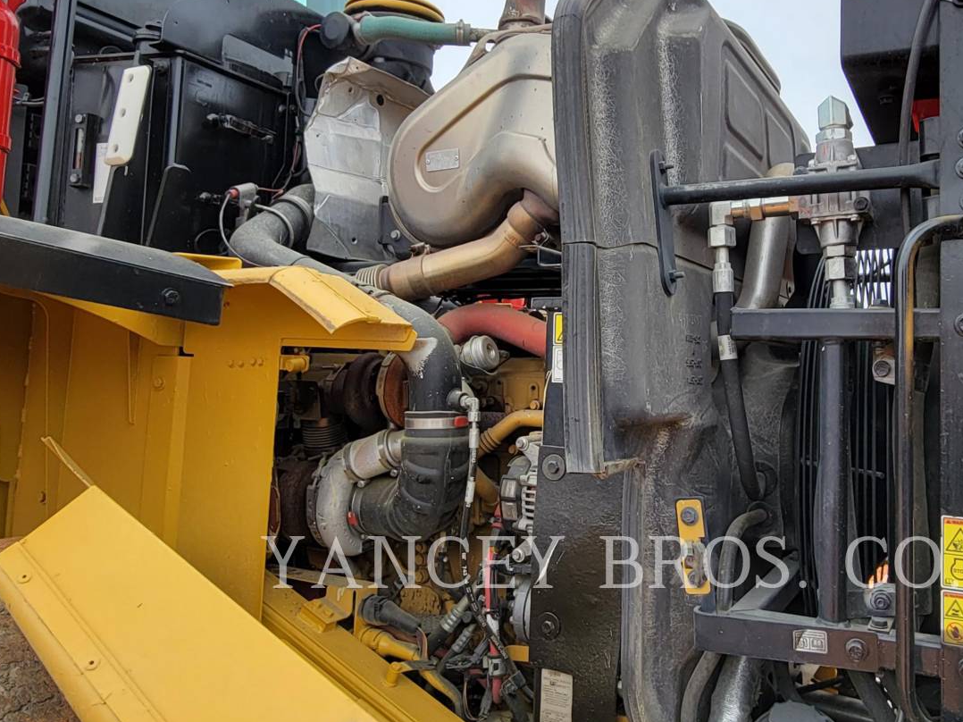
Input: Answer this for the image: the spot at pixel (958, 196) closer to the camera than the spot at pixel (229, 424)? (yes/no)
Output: yes
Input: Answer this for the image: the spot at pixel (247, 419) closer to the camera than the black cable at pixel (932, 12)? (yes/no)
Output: no
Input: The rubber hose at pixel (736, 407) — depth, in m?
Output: around 1.39 m
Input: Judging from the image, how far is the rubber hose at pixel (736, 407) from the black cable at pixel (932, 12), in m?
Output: around 0.52 m
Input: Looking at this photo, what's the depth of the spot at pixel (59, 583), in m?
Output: around 1.46 m
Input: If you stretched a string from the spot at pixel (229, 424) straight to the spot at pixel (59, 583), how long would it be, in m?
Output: around 0.35 m
